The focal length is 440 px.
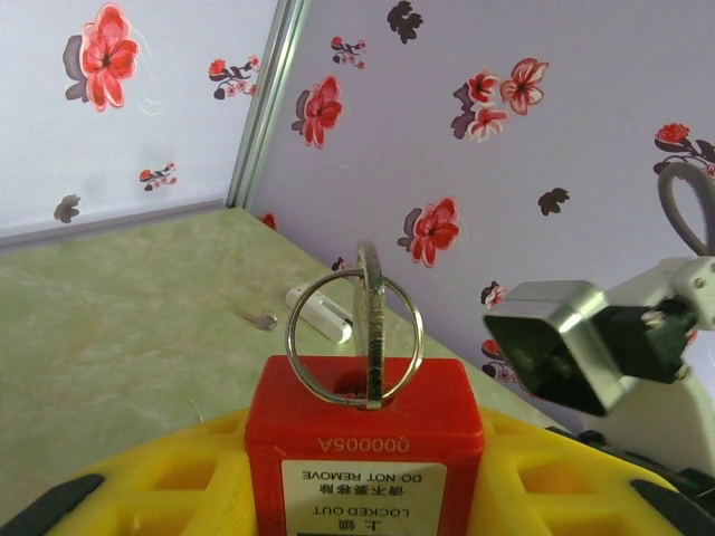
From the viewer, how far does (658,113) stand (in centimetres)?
52.3

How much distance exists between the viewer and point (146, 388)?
1.389 feet

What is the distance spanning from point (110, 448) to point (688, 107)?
69.9 cm

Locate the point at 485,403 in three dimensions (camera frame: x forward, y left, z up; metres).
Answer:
(0.604, -0.176, -0.188)

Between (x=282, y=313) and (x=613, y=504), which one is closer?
(x=613, y=504)

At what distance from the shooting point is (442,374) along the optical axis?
0.269 feet

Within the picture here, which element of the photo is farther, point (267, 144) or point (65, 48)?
point (267, 144)

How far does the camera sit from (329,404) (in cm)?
7.4

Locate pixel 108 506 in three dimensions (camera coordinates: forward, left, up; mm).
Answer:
(56, 32, -31)

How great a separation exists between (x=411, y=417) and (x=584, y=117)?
0.606 m

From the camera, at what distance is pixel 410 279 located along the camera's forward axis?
0.735m

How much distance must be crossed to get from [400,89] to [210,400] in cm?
50.7

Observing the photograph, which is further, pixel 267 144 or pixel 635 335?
pixel 267 144

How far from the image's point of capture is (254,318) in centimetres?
56.9

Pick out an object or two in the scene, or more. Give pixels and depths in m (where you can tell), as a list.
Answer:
- thin wire ring (289, 335)
- silver key (370, 324): 0.071 m

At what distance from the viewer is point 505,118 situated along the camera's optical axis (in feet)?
1.986

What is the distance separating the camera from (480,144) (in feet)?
2.063

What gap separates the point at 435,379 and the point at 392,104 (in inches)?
25.74
